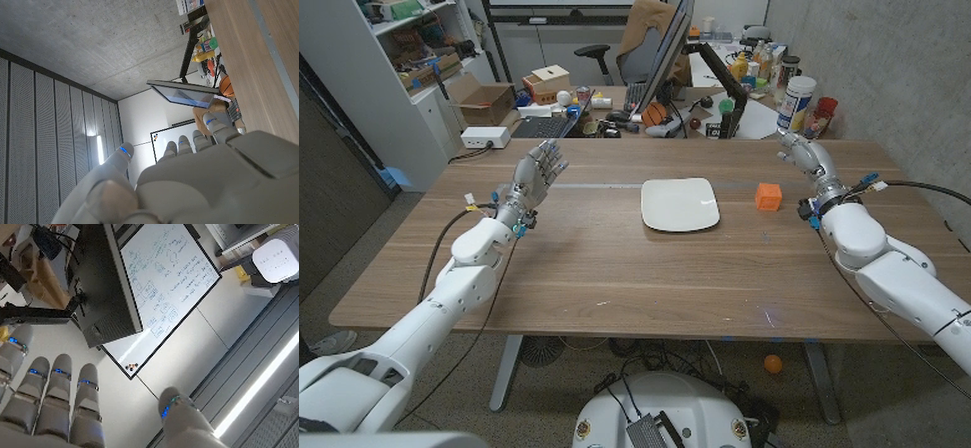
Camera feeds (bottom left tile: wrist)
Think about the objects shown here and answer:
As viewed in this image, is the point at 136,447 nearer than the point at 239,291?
Yes

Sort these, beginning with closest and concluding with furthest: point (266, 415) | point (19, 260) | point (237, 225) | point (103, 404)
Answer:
point (19, 260), point (266, 415), point (103, 404), point (237, 225)

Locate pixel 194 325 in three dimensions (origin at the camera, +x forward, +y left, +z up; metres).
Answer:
(2.662, -0.411, 0.081)

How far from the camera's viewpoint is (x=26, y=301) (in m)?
1.719

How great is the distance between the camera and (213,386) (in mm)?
2502

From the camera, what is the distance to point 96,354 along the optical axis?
89.99 inches

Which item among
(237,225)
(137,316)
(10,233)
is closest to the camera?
(10,233)

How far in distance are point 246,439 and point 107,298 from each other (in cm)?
149.5

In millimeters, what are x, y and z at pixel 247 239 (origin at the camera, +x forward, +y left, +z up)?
(2332, -743, 690)

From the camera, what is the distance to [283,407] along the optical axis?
1813mm

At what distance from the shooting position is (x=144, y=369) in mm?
2452

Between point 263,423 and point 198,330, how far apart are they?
1078 mm

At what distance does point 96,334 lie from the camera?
1.007 metres

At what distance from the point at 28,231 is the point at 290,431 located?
1.738 metres

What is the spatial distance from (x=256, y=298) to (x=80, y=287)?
7.819 ft

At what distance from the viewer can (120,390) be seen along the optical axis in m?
2.361

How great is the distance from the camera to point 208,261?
242.1cm

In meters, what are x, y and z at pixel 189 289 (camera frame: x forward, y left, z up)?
(2.339, -0.313, 0.354)

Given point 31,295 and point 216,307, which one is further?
point 216,307

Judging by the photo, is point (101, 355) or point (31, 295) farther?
point (101, 355)

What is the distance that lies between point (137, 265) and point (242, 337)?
134.8cm

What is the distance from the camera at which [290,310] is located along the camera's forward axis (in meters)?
2.685

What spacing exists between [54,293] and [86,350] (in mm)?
880
